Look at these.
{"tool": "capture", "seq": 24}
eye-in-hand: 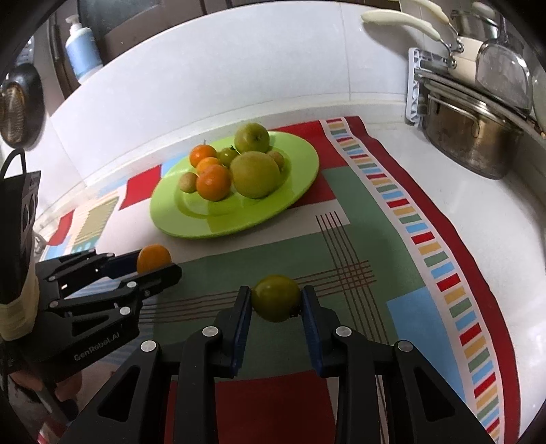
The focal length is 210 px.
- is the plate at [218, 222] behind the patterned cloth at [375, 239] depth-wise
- yep
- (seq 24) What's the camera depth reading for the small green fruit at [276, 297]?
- roughly 10.9 cm
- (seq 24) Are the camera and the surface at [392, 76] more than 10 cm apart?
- yep
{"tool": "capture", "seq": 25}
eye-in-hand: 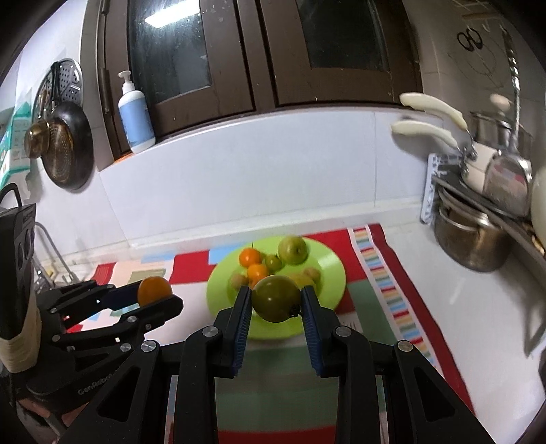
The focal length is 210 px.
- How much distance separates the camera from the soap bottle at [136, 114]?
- roughly 29.2 cm
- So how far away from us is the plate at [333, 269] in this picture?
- roughly 31.8 cm
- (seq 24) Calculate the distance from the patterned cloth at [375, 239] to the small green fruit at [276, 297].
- roughly 10.8 cm
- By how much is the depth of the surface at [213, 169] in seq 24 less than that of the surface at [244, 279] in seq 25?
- 10.7 cm
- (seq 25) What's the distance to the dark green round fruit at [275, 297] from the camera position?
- roughly 10.9 cm
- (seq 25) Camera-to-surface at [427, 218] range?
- roughly 38.4 cm
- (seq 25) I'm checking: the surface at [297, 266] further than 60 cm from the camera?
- nope
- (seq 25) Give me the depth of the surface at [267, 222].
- roughly 41.7 cm
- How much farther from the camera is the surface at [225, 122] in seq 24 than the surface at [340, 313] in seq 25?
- 4.5 cm
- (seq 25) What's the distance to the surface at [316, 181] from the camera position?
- roughly 38.0 cm
